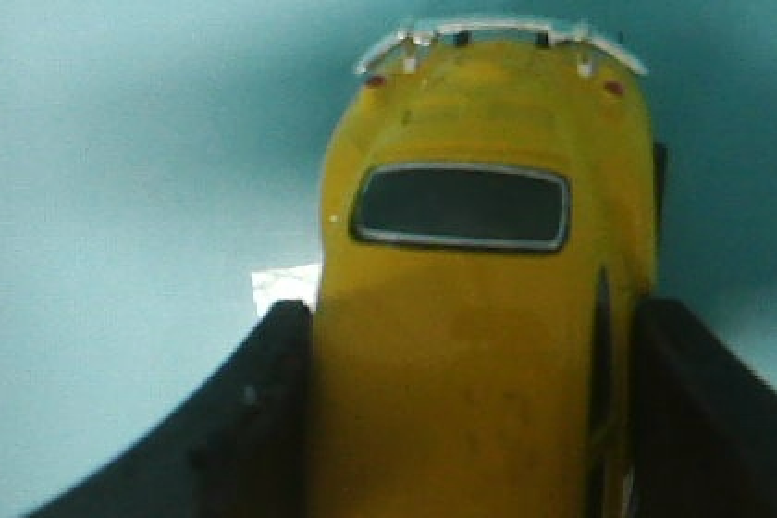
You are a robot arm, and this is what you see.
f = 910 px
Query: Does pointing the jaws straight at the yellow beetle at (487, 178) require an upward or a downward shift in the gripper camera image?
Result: Up
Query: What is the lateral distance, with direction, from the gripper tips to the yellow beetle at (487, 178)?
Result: 0.002 meters right
